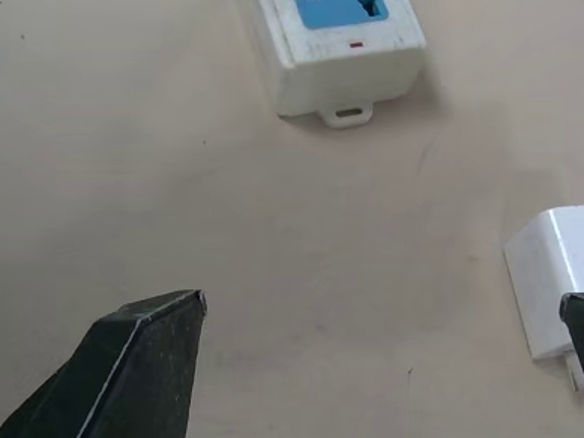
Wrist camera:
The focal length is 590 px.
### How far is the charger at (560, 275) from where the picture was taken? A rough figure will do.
20cm.

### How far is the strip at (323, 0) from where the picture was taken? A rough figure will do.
22cm.

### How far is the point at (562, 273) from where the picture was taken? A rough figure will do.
20cm.

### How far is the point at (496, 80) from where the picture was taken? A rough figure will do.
27cm.

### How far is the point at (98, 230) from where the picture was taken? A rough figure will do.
21cm.

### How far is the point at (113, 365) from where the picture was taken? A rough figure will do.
7cm.

